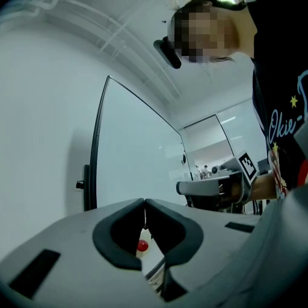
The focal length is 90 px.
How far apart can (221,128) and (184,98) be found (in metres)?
1.190

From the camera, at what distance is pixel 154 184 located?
1.390 ft

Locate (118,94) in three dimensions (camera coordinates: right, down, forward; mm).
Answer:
(-168, -293, 377)

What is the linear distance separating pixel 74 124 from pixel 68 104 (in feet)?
0.503

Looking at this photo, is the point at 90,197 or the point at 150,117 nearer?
the point at 90,197

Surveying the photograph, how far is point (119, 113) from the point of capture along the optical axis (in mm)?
354

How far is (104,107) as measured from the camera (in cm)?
29.3

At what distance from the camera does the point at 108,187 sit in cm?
23.0

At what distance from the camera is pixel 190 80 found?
6.167ft

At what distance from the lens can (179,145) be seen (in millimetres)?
973

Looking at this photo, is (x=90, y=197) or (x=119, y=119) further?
(x=119, y=119)

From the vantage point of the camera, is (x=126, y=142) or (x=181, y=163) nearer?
(x=126, y=142)

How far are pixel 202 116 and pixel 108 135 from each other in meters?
2.197

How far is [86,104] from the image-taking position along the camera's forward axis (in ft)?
1.672

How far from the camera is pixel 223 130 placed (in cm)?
161.0

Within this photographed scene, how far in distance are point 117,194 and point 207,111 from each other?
233.0 cm

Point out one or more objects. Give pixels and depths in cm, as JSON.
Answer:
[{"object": "small knob", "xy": [80, 184], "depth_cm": 16.4}]

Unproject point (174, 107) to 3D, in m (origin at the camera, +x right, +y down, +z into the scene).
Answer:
(0.554, -1.258, 2.256)
